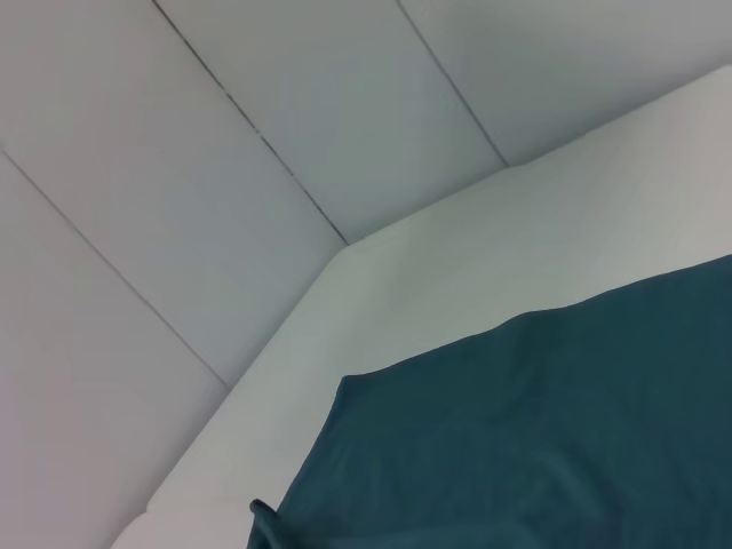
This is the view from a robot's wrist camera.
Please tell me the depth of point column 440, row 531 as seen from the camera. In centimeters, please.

48.3 centimeters

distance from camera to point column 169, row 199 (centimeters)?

108.7 centimeters

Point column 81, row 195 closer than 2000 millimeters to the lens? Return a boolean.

true

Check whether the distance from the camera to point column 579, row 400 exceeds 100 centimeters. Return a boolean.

false

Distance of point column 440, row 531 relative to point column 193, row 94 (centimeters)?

90.4 centimeters

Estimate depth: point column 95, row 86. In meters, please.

1.042 meters

